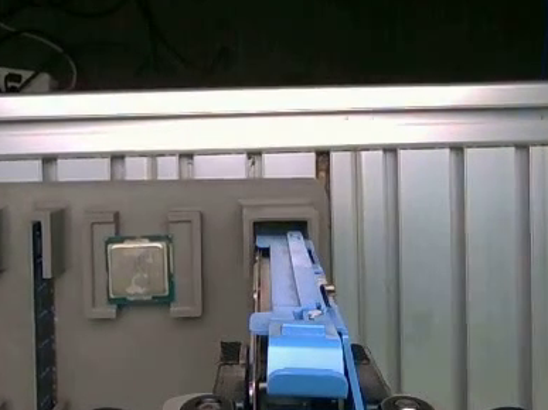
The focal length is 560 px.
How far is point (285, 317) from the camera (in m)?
0.153
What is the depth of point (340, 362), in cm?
12.3
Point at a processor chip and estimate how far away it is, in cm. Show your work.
Location: (138, 262)
Edges: (106, 271), (170, 268)
Apparent size = √((170 − 106)² + (271 − 268)²) = 64 px
Physical size ≈ 3.5 cm
Depth = focal length × physical size / apparent size = 560 × 3.5 / 64 = 30.6 cm
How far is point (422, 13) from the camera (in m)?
1.155
